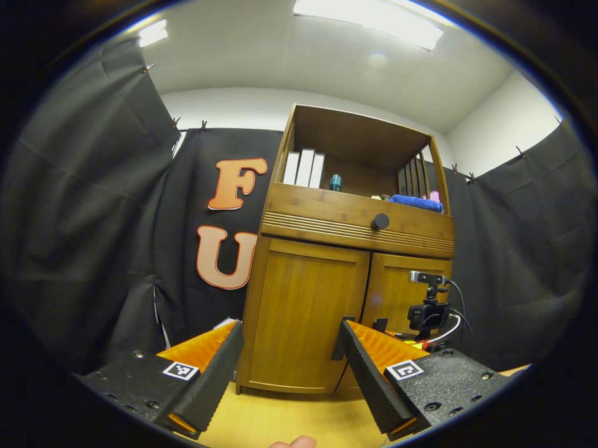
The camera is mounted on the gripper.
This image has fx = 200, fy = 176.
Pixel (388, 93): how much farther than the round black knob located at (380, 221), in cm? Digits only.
121.3

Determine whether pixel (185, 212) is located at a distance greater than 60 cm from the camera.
Yep.

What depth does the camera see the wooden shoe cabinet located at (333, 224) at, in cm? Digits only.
47.2

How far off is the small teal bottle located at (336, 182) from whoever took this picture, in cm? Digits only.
82.0

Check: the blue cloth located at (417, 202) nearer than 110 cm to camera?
Yep.

